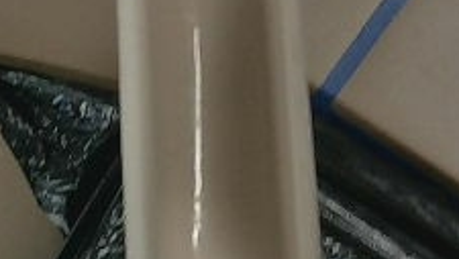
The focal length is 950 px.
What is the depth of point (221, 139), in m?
0.151
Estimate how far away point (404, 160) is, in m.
0.493
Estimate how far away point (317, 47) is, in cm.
49.0
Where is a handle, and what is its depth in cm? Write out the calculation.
Location: (223, 249)
Edge pixels: (126, 239), (318, 228)
Apparent size = sqrt((318 - 126)**2 + (239 - 228)**2) = 192 px
True size ~ 3.0 cm
Depth = focal length * true size / apparent size = 950 * 3.0 / 192 = 14.8 cm
